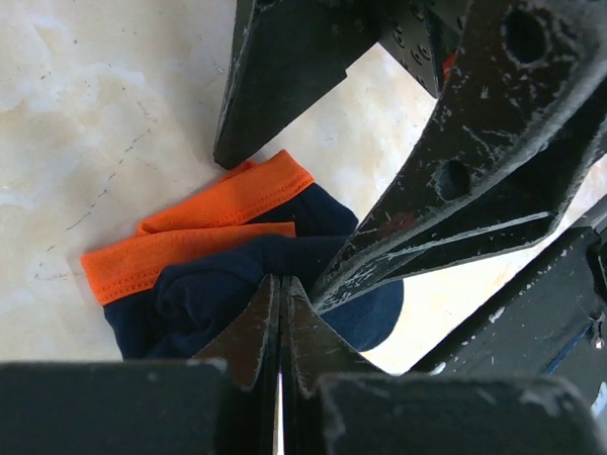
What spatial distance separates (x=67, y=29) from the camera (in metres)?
0.153

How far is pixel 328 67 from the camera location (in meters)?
0.168

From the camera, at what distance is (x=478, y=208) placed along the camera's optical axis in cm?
12.1

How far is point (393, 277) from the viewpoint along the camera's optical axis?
0.475ft

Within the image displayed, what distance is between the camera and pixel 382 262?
131 millimetres

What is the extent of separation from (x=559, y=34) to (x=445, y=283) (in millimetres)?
220

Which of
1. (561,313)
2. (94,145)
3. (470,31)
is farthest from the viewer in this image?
(561,313)

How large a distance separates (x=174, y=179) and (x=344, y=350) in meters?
0.115

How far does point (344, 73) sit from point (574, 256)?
0.267 m

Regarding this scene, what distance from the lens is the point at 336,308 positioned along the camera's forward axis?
6.17 inches

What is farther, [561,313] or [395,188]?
[561,313]

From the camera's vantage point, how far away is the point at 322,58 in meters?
0.163

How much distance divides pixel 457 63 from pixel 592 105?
22mm

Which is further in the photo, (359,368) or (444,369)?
(444,369)

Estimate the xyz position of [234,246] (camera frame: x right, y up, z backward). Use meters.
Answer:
(-0.026, -0.007, -0.160)

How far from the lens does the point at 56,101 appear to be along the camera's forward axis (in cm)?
15.0

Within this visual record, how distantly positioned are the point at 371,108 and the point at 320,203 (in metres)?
0.078

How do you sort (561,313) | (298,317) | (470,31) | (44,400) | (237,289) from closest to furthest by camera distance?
(44,400) → (470,31) → (298,317) → (237,289) → (561,313)

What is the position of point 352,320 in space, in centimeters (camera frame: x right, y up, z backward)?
(1.8, -3.4, -16.3)

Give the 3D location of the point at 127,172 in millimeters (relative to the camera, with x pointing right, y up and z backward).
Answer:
(-67, 21, -163)

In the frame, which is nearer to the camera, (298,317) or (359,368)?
(359,368)

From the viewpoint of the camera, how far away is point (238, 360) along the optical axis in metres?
0.078

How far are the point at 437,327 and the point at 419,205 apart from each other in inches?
6.94
